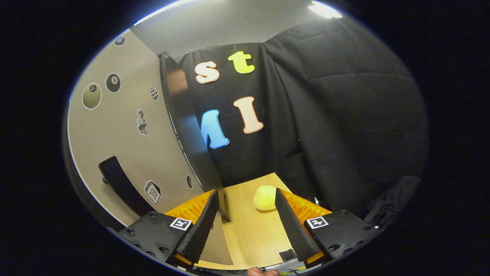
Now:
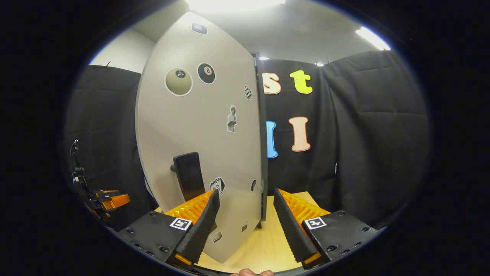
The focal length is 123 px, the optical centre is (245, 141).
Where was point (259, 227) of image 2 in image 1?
[228, 220]
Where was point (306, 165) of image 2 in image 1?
[266, 145]
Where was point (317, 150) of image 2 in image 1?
[273, 127]
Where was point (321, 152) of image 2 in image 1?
[278, 128]
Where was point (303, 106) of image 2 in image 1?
[246, 86]
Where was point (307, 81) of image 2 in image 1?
[247, 60]
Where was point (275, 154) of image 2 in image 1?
[226, 141]
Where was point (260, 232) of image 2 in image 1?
[231, 225]
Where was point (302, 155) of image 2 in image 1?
[257, 135]
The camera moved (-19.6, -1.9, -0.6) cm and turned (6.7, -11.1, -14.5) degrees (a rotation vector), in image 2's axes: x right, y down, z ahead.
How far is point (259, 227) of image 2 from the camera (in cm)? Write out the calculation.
Same point in image 1: (228, 220)
Lens distortion: too large to triangulate
Depth by eye ~ 53.2 cm
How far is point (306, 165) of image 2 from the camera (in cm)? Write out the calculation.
Same point in image 1: (266, 145)
Lens distortion: too large to triangulate
Depth by eye ~ 92.2 cm
